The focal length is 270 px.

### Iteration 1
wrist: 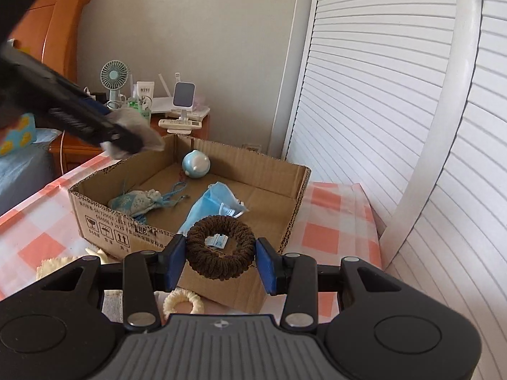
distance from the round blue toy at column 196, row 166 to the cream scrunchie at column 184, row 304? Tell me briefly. They're about 9.2 inches apart.
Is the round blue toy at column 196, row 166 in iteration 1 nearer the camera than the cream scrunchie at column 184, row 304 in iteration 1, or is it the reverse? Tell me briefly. The cream scrunchie is the nearer one.

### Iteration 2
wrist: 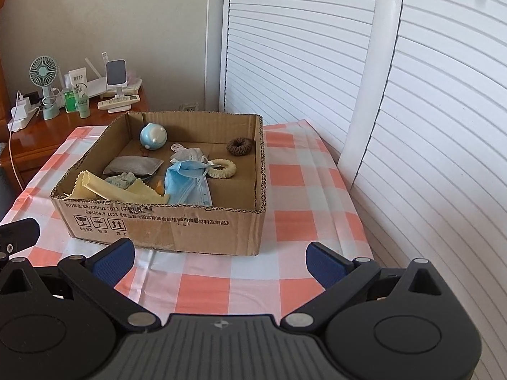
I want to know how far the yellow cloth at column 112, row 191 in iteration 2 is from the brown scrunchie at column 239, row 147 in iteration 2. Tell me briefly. Close to 9.4 inches.
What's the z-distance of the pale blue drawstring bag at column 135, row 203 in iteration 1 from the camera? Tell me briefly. I'd say 13.4 inches.
